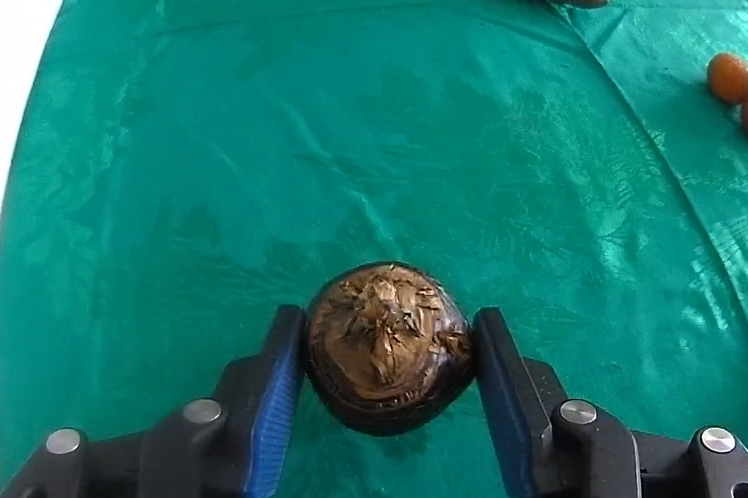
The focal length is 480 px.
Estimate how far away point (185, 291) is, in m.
0.149
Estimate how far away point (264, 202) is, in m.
0.172
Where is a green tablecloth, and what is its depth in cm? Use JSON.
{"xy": [314, 116], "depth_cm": 20.0}
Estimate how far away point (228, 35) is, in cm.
23.6
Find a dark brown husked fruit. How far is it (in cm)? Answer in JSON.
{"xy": [390, 356], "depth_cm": 9.7}
